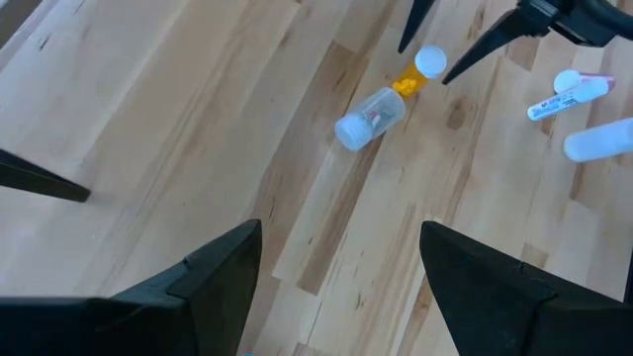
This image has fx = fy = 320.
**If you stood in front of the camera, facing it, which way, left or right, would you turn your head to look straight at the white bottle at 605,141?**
left

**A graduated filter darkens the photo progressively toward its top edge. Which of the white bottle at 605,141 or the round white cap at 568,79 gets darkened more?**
the round white cap

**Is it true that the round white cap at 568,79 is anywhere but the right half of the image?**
no

